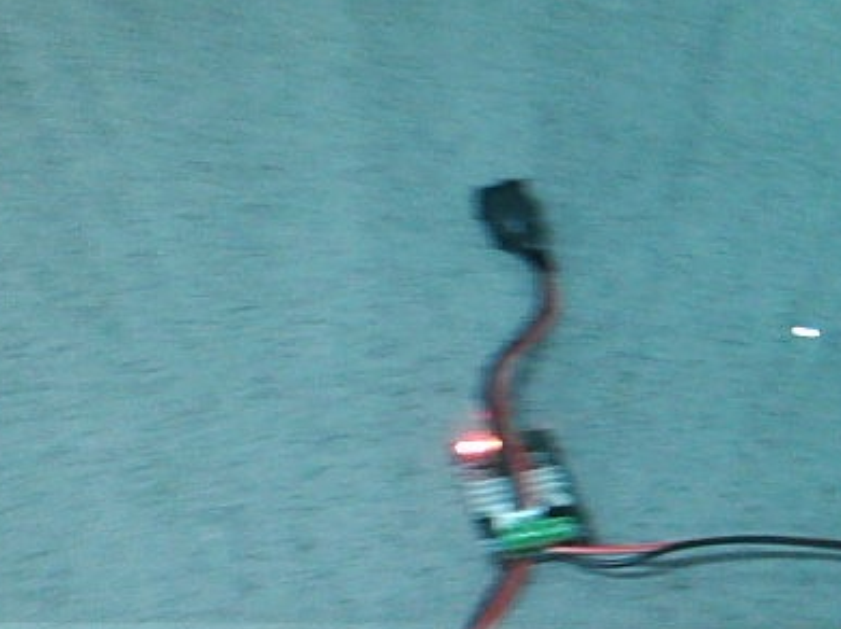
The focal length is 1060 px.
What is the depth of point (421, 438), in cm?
36.0
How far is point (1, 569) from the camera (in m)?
0.326
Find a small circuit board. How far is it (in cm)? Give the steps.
Position in the image: (553, 520)
Edges: (469, 504), (568, 476)
Size in pixels = sqrt((568 - 469)^2 + (504 - 476)^2) = 103 px
Actual size ≈ 3.3 cm
Depth = focal length * actual size / size in pixels = 1060 * 3.3 / 103 = 34.0 cm
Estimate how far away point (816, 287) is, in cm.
40.9
